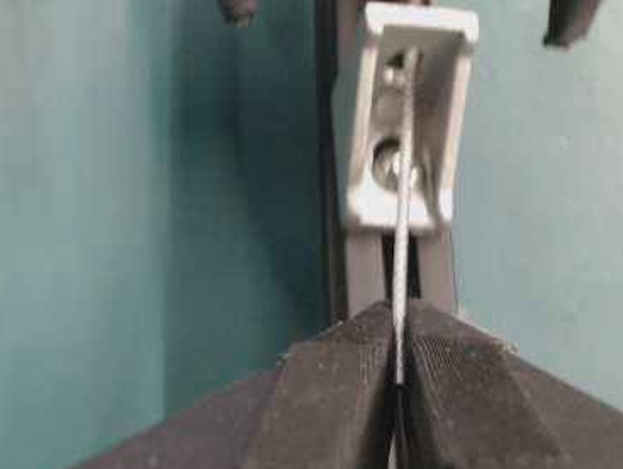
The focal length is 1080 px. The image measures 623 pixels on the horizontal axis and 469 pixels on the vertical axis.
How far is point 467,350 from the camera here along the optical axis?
106 mm

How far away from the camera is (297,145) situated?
0.235 meters

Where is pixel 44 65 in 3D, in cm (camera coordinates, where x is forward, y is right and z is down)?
(23.2, -5.5, -3.5)

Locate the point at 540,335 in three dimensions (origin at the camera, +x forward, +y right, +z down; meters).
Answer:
(0.227, 0.048, 0.021)

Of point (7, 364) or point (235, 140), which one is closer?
point (7, 364)

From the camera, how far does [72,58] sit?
0.234m

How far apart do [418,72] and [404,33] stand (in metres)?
0.010

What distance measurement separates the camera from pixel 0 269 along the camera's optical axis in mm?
211

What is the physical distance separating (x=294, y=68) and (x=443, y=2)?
42mm

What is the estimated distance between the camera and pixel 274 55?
0.244m

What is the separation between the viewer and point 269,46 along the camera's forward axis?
24.4cm

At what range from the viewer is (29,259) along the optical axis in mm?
213

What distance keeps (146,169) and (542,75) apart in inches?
3.73

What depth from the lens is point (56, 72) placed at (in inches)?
9.12

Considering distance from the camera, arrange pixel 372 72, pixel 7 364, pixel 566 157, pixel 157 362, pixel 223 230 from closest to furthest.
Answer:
pixel 157 362
pixel 372 72
pixel 7 364
pixel 223 230
pixel 566 157

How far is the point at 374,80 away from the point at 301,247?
5.1 cm

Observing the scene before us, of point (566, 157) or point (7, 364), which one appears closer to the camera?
point (7, 364)
